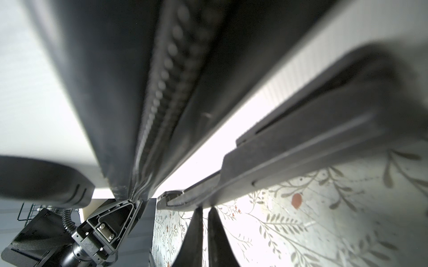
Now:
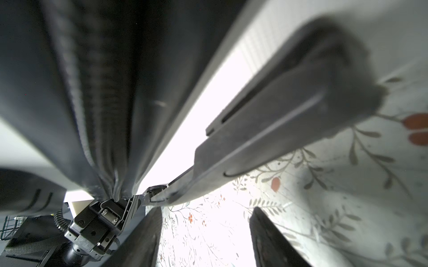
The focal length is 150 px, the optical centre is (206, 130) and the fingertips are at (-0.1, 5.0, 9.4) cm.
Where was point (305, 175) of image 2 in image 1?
[332, 194]
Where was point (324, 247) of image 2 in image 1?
out of view
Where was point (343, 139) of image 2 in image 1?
[376, 159]
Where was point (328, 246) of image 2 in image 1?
out of view
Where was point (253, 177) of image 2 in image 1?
[271, 191]
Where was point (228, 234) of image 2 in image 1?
[242, 249]
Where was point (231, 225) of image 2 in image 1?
[245, 239]
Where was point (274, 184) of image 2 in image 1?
[294, 200]
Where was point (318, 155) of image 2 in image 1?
[346, 174]
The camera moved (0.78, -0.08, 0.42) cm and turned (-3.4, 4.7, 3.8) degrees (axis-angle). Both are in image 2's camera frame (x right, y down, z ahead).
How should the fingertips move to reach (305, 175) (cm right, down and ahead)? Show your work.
In image 1: (332, 194)
Lens distortion: small
Without the rotation = (332, 194) rotated by (3.4, -4.7, -3.8) degrees = (313, 173)
Parallax in x = 313 - 305 = 8 px, too small to triangulate
Depth ≈ 9.7 cm
Right of the camera = (x - centre x) * depth / focal length = (305 - 206) * 9.7 / 150 = 6.4 cm
Down from the camera = (y - centre y) * depth / focal length = (175 - 130) * 9.7 / 150 = 2.9 cm
Offset = (right, down, depth) - fingertips = (6.4, 2.9, 9.7) - (-0.1, 5.0, 9.4) = (6.5, -2.1, 0.3) cm
Between the fingers? no
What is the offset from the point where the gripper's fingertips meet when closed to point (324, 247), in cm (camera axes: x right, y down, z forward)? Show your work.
In image 1: out of view, so can't triangulate
Depth ≈ 8.5 cm
Right of the camera ≈ 6.7 cm
Down from the camera ≈ 6.3 cm
Offset = (right, down, depth) - fingertips = (6.7, 6.3, 8.5) - (-0.1, 5.0, 9.4) = (6.8, 1.3, -0.9) cm
Between the fingers? no
